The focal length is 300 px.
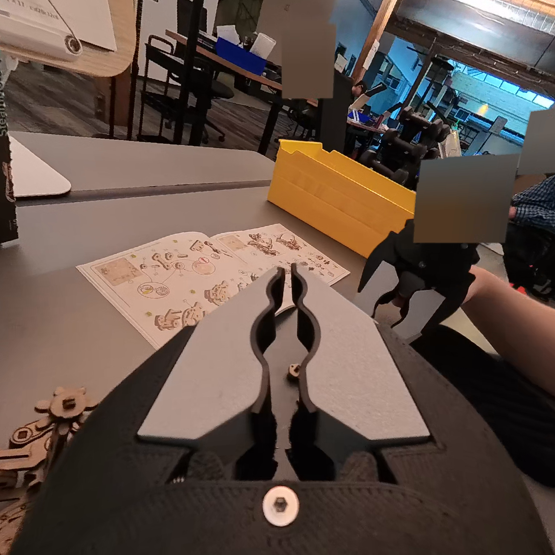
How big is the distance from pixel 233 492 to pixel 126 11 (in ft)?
1.341

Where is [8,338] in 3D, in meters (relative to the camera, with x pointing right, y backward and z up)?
(-0.165, -0.193, -0.039)

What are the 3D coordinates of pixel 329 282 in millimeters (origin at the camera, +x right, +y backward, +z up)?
(72, -404, -8)

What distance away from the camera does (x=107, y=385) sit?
18.9cm

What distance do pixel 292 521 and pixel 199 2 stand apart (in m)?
2.122

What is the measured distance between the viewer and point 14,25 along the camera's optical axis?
0.765 feet

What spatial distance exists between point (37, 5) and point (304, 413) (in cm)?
34.8

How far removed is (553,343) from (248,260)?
36.8 centimetres

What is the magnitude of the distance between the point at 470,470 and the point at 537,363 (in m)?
0.406

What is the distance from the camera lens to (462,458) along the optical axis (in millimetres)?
57

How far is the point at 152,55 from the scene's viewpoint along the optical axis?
2.111 meters

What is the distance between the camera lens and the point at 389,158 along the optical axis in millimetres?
1096

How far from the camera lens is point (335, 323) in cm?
9.4

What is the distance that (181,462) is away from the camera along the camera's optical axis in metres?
0.059

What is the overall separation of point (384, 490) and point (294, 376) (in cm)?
19.6

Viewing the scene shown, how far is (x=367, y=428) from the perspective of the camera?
0.207ft

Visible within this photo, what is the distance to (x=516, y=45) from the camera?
4.772 metres

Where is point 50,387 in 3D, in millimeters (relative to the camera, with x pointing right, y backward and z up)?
(-130, -177, -65)
